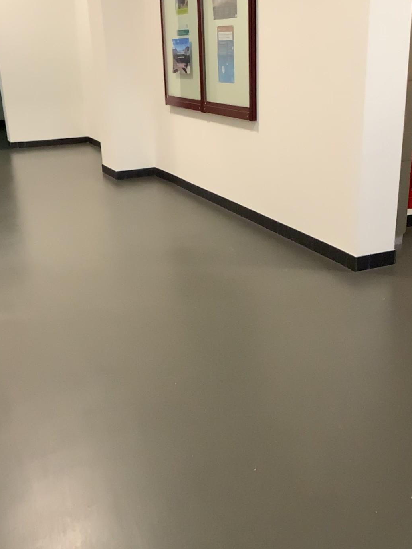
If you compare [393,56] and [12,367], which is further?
[393,56]

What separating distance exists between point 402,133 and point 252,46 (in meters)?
1.31

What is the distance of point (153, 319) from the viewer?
11.0 ft

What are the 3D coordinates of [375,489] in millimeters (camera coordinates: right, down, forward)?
(541, 689, 2022)

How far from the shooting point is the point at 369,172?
12.3ft

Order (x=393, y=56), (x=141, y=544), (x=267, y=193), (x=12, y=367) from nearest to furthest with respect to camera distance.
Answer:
(x=141, y=544) → (x=12, y=367) → (x=393, y=56) → (x=267, y=193)

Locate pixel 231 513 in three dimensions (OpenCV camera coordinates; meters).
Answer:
(0.08, 0.73, 1.94)

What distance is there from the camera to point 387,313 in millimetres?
3334

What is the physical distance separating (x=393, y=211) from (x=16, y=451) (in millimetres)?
2695

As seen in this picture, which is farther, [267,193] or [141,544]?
[267,193]

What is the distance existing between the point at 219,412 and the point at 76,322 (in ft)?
3.85

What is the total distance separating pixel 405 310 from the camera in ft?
11.0

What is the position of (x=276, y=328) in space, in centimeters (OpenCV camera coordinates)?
(36, 27, 321)

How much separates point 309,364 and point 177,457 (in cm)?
87

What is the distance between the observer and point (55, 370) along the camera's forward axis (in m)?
2.86

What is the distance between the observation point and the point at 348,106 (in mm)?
3759

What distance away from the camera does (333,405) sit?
2503mm

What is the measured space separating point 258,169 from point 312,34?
119cm

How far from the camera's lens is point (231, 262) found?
4.19 meters

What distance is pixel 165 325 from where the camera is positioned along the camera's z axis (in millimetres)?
3285

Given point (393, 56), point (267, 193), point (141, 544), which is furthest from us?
point (267, 193)

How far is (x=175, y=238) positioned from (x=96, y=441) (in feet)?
8.35
